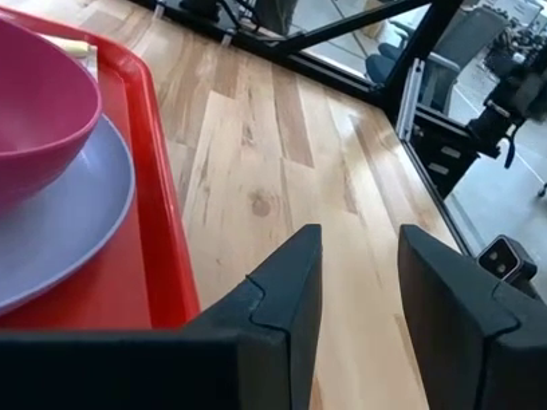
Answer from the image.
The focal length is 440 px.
Measure the gap from the fingertips to the tray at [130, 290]. Reply in plain English. -> About 20.5 cm from the tray.
